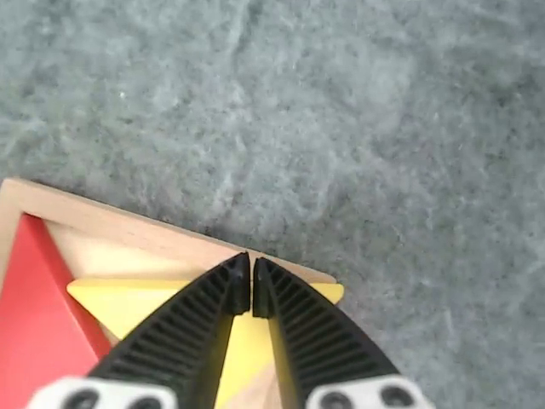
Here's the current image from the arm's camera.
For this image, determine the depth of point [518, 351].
0.154 meters
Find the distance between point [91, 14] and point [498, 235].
0.168 meters
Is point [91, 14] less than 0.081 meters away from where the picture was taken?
no
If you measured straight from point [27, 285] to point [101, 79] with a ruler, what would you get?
0.078 meters
